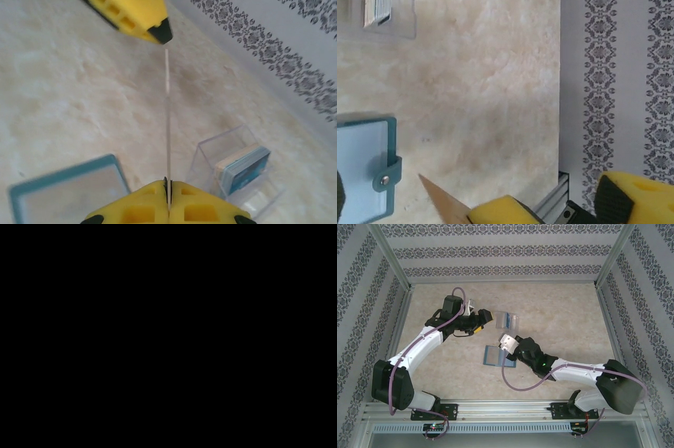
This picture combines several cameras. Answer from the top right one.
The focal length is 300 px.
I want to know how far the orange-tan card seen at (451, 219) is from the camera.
About 17.3 cm.
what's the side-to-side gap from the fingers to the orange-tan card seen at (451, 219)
0.9 cm left.
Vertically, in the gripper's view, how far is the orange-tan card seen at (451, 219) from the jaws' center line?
7.9 cm down.
